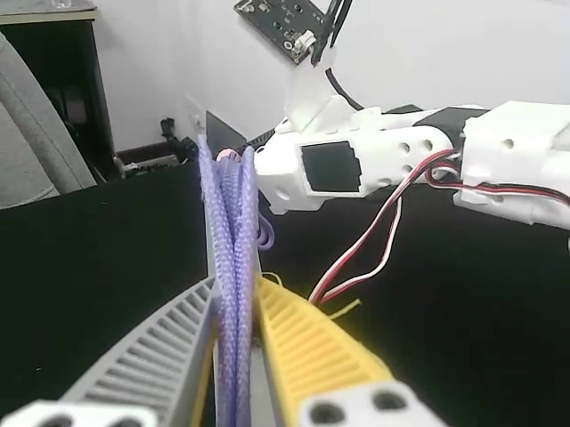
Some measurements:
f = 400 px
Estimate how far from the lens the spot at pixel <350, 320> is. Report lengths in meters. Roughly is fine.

It's roughly 0.41 metres from the lens.

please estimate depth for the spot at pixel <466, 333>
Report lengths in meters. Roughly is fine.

Around 0.40 metres.

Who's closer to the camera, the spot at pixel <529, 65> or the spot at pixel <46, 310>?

The spot at pixel <46, 310> is nearer the lens.

